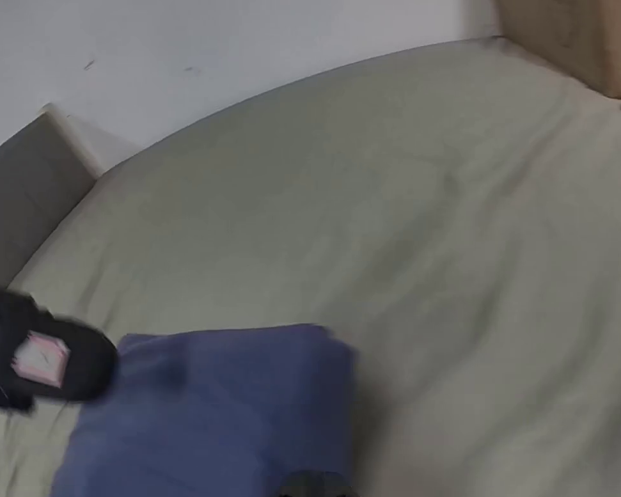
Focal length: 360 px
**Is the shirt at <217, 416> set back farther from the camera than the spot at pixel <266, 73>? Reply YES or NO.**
NO.

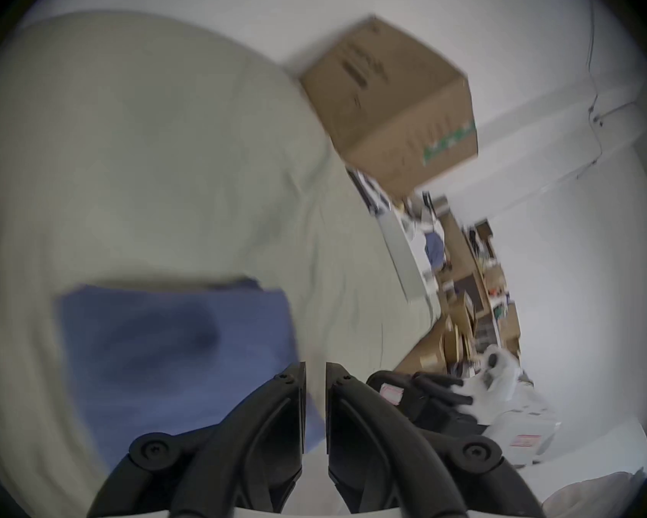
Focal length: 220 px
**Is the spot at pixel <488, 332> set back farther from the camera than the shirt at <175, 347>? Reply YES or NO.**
YES.

